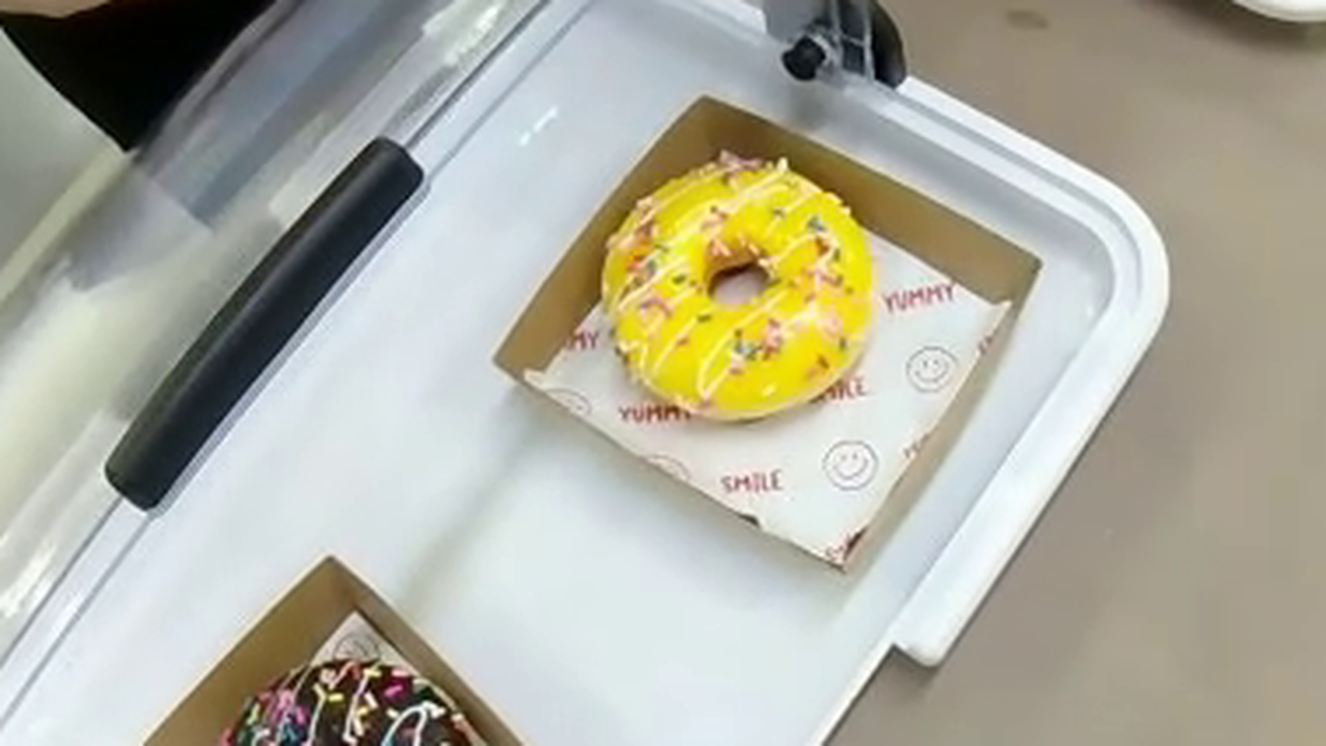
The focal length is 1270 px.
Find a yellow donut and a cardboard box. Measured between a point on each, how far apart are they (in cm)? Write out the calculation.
Yellow donut: at (750, 358), depth ≈ 40.7 cm
Cardboard box: at (285, 639), depth ≈ 40.4 cm
Gap in the image plane ≈ 18.1 cm
Depth gap = 40.7 - 40.4 = 0.3 cm
Total distance = sqrt(gap in the image plane^2 + depth gap^2) = sqrt(18.1^2 + 0.3^2) = 18.1 cm
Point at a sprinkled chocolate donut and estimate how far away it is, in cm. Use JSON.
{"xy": [344, 726], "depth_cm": 37.5}
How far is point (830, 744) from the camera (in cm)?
40.6
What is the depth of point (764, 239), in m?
0.43
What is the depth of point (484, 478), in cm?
44.0
